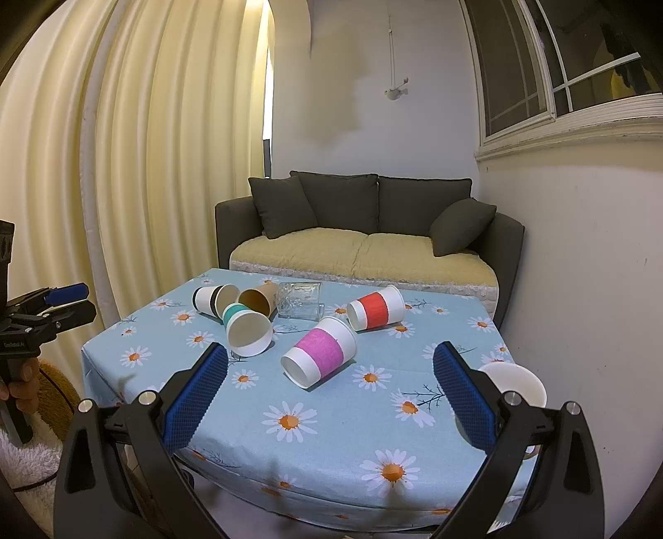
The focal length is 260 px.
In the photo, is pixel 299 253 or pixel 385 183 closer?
pixel 299 253

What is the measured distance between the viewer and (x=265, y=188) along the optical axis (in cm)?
118.8

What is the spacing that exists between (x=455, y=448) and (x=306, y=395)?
20.1cm

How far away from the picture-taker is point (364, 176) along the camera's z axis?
139.2 cm

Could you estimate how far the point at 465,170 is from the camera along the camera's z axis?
132.1cm

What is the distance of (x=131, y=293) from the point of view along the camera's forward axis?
2.786ft

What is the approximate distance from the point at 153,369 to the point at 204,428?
0.158m

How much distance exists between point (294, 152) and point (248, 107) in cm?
48.4

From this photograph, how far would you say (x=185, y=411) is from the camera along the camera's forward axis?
68mm

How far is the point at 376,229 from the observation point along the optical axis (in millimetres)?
1436

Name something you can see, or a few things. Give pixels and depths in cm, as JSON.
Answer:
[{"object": "pink-banded cup", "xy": [321, 352], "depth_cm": 31.8}, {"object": "mug", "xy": [516, 383], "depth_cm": 22.1}]

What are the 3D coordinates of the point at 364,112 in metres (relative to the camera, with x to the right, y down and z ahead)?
(0.225, -1.034, 1.375)

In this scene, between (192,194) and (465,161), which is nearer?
(192,194)

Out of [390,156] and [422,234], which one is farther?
[390,156]

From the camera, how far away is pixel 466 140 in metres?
1.249

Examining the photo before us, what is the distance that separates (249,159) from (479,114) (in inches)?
61.67

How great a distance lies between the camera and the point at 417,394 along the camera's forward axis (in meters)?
0.303

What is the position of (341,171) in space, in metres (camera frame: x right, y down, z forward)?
(0.080, -0.667, 1.548)
